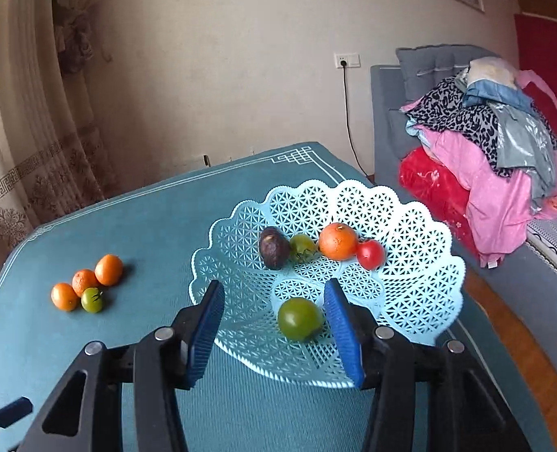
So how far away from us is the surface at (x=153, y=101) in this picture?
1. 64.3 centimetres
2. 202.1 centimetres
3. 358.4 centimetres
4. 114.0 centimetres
4

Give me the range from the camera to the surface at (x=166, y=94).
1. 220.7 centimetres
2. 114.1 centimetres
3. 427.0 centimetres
2

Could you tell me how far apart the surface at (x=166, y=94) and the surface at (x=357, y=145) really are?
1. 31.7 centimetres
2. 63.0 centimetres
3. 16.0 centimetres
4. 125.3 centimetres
4

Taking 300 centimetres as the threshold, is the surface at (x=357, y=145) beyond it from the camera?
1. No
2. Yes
1

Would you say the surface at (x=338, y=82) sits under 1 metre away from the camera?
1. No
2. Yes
1

